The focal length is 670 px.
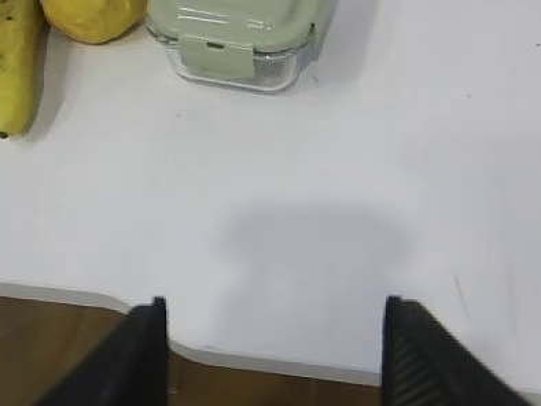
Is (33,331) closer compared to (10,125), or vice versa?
(10,125)

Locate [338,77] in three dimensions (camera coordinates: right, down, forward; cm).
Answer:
(4.5, -8.4, 44.9)

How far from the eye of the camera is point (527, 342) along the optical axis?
33.6 cm

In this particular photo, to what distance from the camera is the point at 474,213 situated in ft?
1.25

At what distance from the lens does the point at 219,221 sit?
385mm

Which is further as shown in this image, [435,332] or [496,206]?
[496,206]

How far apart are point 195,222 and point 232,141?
0.06 m

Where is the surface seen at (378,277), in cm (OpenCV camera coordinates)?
(5.8, 4.0, 36.0)

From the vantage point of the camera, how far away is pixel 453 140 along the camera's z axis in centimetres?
41.2

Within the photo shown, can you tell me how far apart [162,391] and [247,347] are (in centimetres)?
23.0

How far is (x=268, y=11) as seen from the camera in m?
0.40

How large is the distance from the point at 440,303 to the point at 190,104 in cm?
20.3

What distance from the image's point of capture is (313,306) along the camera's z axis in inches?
13.84

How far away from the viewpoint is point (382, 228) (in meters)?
0.38

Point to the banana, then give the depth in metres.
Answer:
(11,58), 0.422 metres

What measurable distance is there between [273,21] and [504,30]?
0.18 meters

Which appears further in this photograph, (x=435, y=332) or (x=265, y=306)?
(x=265, y=306)

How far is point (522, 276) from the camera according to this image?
0.36 metres
